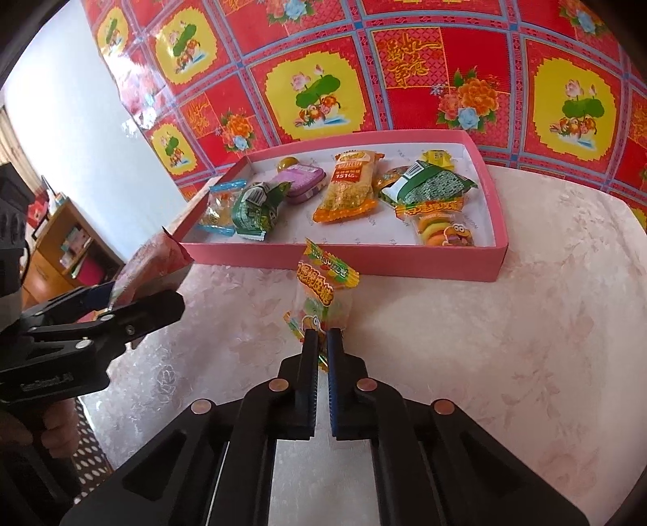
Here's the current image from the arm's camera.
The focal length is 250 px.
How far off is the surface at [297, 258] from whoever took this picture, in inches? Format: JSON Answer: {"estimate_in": 6.5}
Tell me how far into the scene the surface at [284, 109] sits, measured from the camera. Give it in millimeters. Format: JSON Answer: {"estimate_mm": 248}
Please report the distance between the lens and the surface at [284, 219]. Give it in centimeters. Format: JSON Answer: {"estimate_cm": 22.3}
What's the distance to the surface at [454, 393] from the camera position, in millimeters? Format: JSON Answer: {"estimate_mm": 99}
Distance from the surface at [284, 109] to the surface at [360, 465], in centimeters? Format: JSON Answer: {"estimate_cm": 33.0}
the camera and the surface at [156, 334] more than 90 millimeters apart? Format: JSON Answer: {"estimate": true}
